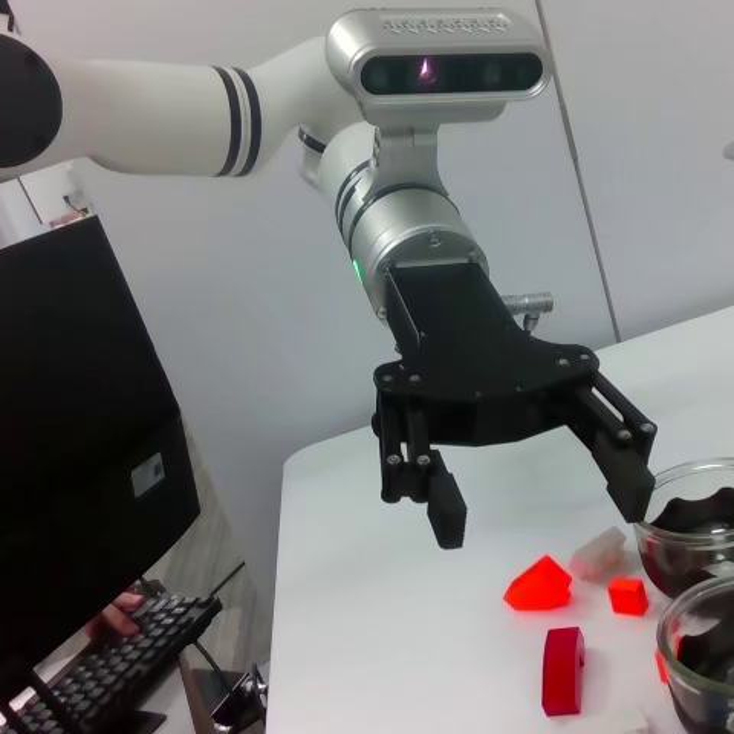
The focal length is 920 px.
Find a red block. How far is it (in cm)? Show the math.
Pixel: (540, 581)
Edge pixels: (521, 612), (563, 570)
Span in the image = √((563 − 521)² + (612 − 570)²) = 59 px
Actual span ≈ 3.3 cm
Depth = focal length × actual span / span in the image = 920 × 3.3 / 59 = 51.5 cm
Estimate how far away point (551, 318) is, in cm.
82.1
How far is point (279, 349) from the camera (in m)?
0.814
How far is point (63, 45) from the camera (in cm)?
71.8
